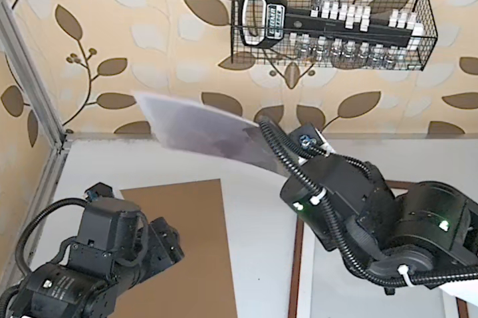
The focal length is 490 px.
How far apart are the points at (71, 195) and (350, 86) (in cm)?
69.4
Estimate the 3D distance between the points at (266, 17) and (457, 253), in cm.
60.5
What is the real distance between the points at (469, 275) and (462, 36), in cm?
81.4
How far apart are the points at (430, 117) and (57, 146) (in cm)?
95.3
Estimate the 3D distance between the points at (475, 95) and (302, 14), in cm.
54.8
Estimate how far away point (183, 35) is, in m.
1.042
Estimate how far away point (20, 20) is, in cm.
102.3
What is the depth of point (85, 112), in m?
1.212
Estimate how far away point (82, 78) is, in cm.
113.3
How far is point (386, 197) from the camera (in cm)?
45.6
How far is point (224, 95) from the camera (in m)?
1.176
